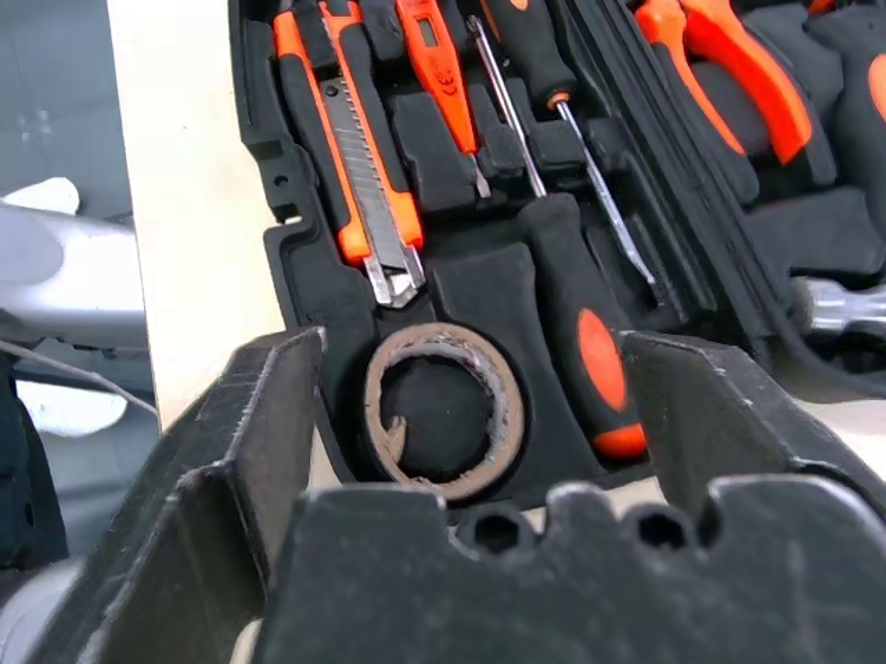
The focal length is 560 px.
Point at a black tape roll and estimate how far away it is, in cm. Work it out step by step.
Pixel: (445, 410)
Edge pixels: (364, 411), (523, 411)
Size in pixels = 523 - 364 = 159 px
True size ~ 4.8 cm
Depth = focal length * true size / size in pixels = 560 * 4.8 / 159 = 16.9 cm
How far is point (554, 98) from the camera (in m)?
0.220
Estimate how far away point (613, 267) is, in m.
0.197
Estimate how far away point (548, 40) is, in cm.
22.6
